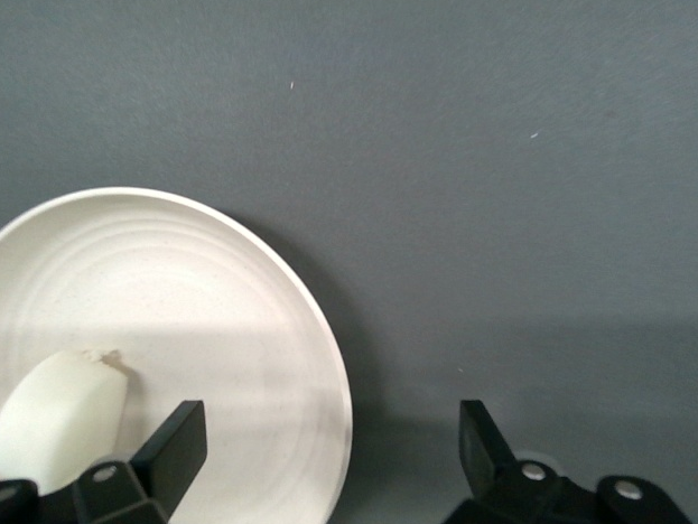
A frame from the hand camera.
Camera-to-plate @ (193, 295) range?
Answer: 205 mm or so.
Camera-to-bun @ (59, 423) range?
Answer: 165 mm or so.
Camera-to-point at (624, 309) range?
Answer: 190 mm or so.
